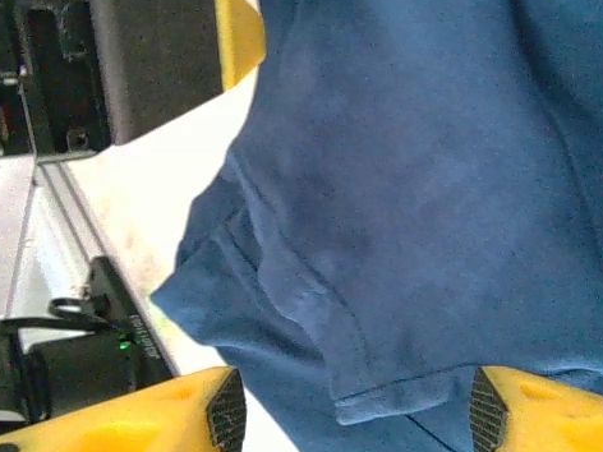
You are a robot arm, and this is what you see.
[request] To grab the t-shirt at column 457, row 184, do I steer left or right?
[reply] Right, I think.
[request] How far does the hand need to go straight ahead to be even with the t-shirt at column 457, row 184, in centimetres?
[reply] Roughly 8.9 centimetres.
